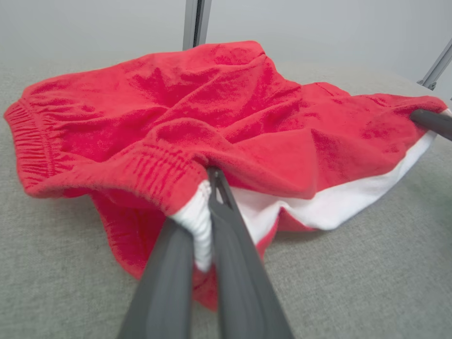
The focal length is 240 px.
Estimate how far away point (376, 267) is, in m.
0.15
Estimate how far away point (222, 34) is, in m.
0.65
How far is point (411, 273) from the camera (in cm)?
15.3
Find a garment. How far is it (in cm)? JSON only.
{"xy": [124, 126], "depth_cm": 18.0}
